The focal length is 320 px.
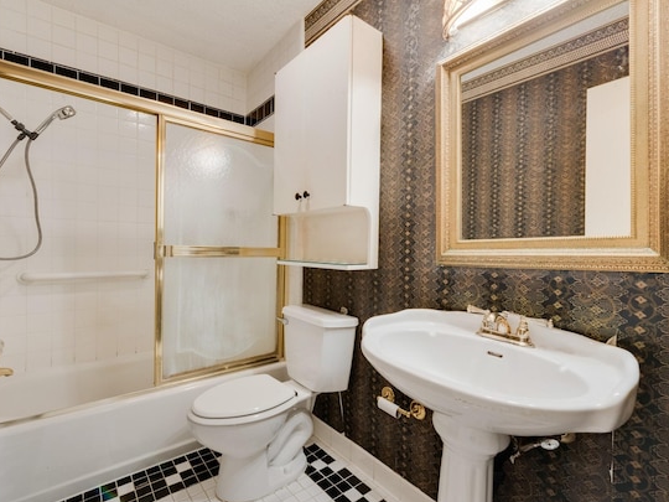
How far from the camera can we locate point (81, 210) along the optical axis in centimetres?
185

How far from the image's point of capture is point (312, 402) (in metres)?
1.71

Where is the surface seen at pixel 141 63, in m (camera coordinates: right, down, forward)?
(-1.23, -1.19, 1.96)

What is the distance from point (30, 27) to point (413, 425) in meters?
2.74

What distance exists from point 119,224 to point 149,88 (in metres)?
0.90

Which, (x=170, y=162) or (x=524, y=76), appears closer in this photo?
(x=524, y=76)

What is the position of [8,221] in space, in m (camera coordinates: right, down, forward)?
(-1.78, -0.16, 1.61)

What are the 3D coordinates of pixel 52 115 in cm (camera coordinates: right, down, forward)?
(-152, -73, 162)

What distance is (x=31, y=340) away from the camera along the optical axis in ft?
5.49

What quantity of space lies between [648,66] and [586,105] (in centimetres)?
13

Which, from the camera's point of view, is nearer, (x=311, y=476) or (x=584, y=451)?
(x=584, y=451)

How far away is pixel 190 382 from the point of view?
1584 mm

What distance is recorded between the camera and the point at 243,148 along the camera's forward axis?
5.91ft

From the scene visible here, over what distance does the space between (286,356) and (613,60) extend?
63.1 inches

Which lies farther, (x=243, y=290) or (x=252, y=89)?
(x=252, y=89)

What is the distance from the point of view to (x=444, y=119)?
119 cm

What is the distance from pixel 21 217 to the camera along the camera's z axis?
5.45 ft

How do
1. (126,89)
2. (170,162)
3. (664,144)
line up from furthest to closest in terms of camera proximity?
1. (126,89)
2. (170,162)
3. (664,144)

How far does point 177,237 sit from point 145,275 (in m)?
0.69

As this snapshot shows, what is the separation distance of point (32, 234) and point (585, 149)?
2525 millimetres

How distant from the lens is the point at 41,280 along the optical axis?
1698 mm

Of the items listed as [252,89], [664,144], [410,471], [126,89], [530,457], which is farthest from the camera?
[252,89]

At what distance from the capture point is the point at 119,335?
1.95 meters
